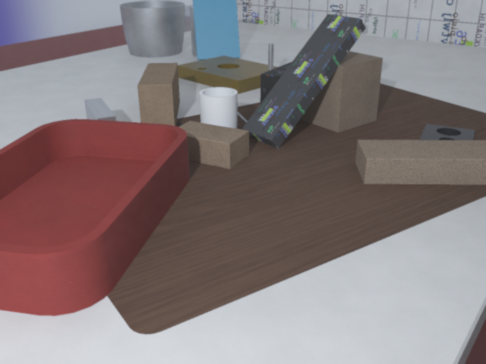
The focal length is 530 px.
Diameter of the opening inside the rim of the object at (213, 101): 4 cm
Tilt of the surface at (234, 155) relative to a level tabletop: 90 deg
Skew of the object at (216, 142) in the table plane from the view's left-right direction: 27 deg
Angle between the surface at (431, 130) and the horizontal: 0 deg
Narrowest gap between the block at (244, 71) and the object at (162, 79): 10 cm
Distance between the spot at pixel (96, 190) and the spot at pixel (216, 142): 15 cm
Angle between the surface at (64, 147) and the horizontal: 90 deg
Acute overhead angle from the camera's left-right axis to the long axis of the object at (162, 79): 87 deg
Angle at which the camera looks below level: 25 deg
